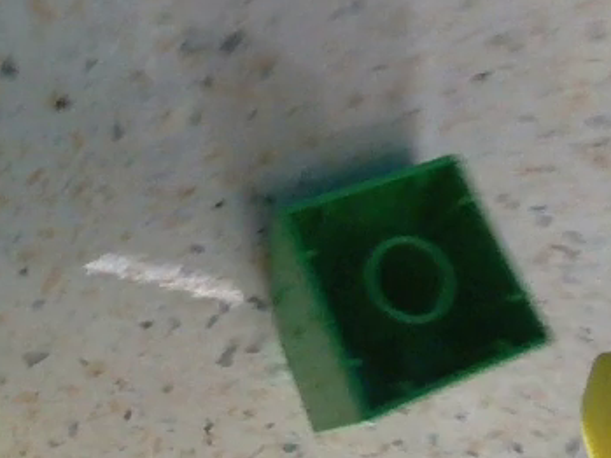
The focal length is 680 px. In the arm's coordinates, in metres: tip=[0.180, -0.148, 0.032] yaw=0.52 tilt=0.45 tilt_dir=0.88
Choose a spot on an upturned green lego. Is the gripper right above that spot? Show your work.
Upturned green lego: at (407, 285)
Spot straight below the gripper: (212, 305)
Offset right in the picture ≈ 0.025 m
Offset up in the picture ≈ 0.006 m
Picture right, in the arm's axes = (cos(yaw), sin(yaw)) = (cos(0.52), sin(0.52)) = (0.868, 0.497)
Picture up, in the arm's axes = (-sin(yaw), cos(yaw)) = (-0.497, 0.868)
Move = offset right × picture right + offset up × picture up = 0.025 × (0.868, 0.497) + 0.006 × (-0.497, 0.868) = (0.019, 0.018) m
Goal = tip + move = (0.180, -0.148) + (0.019, 0.018) = (0.199, -0.130) m
Distance to move = √(0.019² + 0.018²) = 0.026 m
Lined up (within 0.02 m)? 0.026 ≥ 0.02, so no
